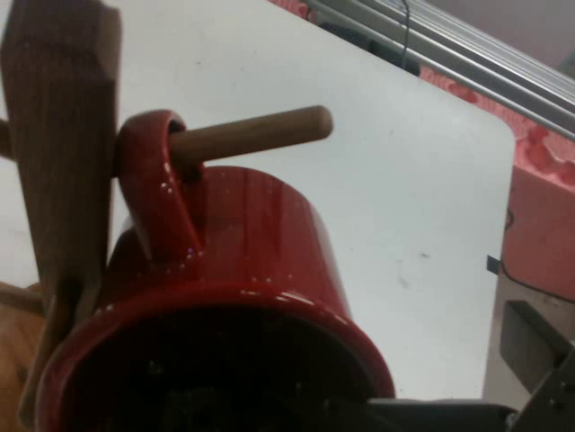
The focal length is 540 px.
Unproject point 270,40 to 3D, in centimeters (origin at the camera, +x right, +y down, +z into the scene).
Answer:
(-1.9, -19.4, 60.7)

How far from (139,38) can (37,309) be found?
0.38 meters

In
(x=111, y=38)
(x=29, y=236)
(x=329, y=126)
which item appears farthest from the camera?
(x=29, y=236)

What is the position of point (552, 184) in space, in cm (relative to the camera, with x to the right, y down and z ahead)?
(49.3, -5.7, 102.4)

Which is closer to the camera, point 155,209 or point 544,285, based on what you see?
point 155,209

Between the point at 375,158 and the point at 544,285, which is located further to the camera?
the point at 544,285

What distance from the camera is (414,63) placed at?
90.2 centimetres

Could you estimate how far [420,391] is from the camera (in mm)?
445

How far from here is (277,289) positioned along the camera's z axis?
0.14m

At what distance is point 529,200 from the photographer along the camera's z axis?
1069 mm

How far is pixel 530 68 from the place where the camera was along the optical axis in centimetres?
84.6

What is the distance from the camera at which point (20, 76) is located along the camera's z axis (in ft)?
0.36

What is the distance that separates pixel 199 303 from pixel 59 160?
0.05m

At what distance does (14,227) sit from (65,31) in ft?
1.15

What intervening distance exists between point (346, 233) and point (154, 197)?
1.228 feet

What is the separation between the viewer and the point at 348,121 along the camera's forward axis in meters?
0.58

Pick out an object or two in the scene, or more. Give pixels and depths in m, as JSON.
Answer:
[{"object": "red mug", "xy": [242, 269], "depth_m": 0.141}, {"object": "peg", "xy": [256, 133], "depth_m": 0.137}, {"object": "post", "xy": [58, 135], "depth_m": 0.126}]

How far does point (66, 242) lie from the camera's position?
17.0cm
